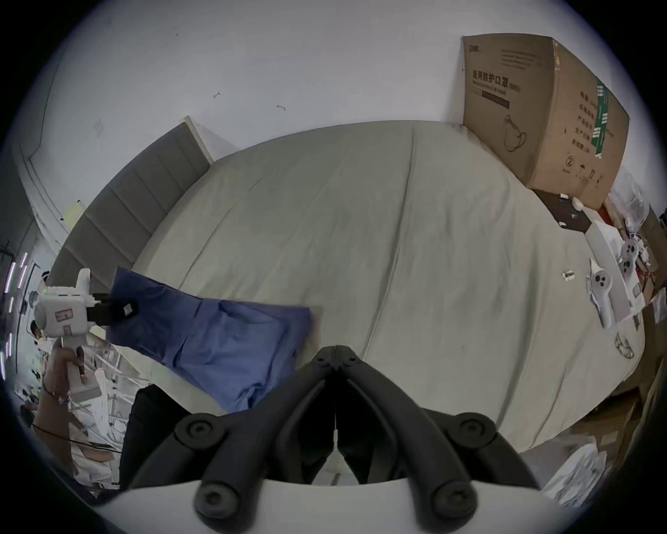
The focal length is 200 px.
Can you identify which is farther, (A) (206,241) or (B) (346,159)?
(B) (346,159)

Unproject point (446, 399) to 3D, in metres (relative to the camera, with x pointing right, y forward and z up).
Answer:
(0.143, 0.185, -0.166)

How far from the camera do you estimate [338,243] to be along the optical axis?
367mm

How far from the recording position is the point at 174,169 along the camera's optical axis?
75.4 cm

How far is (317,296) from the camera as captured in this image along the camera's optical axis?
313 mm

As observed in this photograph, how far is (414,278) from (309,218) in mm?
260

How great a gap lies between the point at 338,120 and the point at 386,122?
24.8cm

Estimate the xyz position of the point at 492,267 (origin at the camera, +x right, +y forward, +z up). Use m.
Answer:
(0.276, 0.269, 0.000)

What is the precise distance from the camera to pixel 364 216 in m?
0.40

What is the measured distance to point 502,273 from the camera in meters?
0.26

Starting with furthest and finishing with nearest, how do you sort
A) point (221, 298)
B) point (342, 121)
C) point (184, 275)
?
point (342, 121) > point (184, 275) > point (221, 298)

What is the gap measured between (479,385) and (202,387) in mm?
416

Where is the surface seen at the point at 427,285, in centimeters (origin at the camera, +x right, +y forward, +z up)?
(14.5, 28.2, -2.8)

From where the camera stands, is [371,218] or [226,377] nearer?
[226,377]

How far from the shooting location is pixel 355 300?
294mm

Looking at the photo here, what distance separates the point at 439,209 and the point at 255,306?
0.41 meters

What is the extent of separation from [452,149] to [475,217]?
36.5 cm

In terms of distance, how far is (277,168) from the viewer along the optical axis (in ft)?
2.08

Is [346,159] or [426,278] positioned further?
[346,159]

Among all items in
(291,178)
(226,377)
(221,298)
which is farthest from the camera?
(291,178)

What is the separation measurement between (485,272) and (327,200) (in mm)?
367

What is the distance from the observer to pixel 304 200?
473 mm

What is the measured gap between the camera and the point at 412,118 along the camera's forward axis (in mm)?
762
